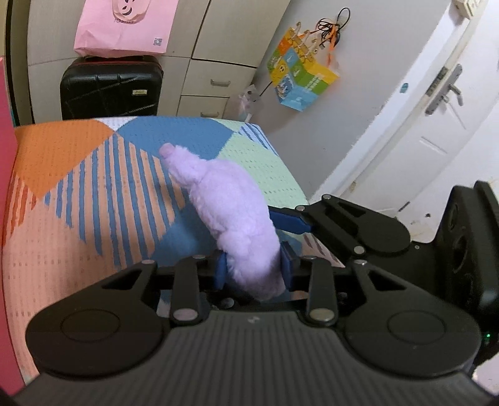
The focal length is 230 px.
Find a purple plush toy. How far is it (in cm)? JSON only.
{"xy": [229, 202], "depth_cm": 13.3}
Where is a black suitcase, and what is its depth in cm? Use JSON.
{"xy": [96, 86], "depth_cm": 53.1}
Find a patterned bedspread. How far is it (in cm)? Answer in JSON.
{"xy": [96, 205], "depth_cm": 17.0}
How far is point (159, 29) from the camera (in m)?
0.55
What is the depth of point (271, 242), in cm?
13.7
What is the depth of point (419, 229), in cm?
126.0
